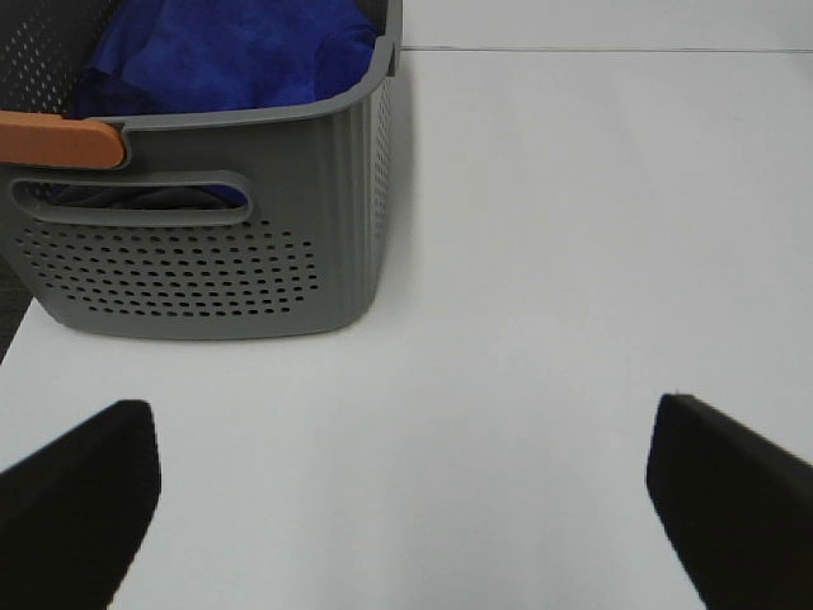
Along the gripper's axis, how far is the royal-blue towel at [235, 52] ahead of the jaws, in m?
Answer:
0.423 meters
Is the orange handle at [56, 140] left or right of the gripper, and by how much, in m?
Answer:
left: 0.152 meters
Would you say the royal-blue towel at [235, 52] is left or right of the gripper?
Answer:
left
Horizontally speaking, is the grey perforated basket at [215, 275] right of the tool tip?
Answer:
no
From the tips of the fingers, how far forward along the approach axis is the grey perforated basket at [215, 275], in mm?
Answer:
243 millimeters
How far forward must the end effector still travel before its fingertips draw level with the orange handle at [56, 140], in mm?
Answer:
186 millimeters
